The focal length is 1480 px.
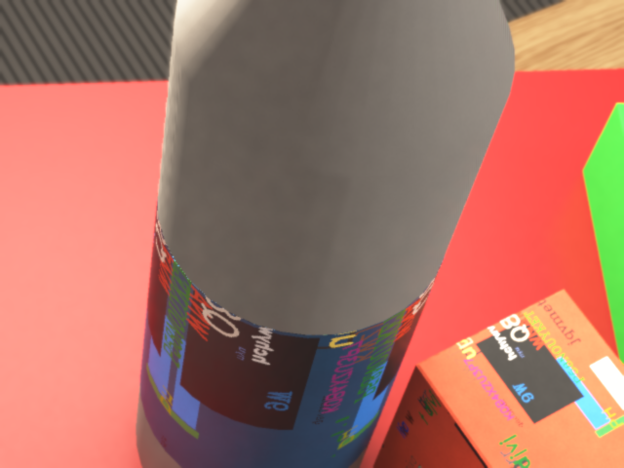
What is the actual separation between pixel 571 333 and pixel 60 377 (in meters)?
0.197

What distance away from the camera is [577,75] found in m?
0.694

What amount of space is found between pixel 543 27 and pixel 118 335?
86.5 centimetres

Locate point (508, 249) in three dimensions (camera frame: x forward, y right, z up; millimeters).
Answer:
(633, 84, -6)

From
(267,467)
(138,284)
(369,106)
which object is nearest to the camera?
(369,106)

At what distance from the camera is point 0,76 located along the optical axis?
7.701 ft

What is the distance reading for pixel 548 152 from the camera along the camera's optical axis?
66.6 cm

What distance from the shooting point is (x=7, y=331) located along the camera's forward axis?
1.895ft

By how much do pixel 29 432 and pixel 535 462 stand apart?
194mm

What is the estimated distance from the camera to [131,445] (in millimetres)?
559

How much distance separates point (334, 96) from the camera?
13.49 inches

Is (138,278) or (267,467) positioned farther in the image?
(138,278)

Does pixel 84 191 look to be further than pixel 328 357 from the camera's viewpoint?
Yes

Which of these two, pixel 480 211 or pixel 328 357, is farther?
pixel 480 211

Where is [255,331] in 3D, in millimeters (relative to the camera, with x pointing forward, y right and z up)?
(419, -16, -28)

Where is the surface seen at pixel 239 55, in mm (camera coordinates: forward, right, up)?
(349, -17, 42)

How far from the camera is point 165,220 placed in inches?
16.57

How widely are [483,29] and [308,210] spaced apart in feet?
0.201

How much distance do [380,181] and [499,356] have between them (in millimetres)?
165

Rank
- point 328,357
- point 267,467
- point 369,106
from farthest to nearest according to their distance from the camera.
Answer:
point 267,467, point 328,357, point 369,106

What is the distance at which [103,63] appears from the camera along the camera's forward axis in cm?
239.1

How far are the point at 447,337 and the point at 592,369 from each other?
0.349 ft

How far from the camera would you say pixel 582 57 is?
135.1 cm
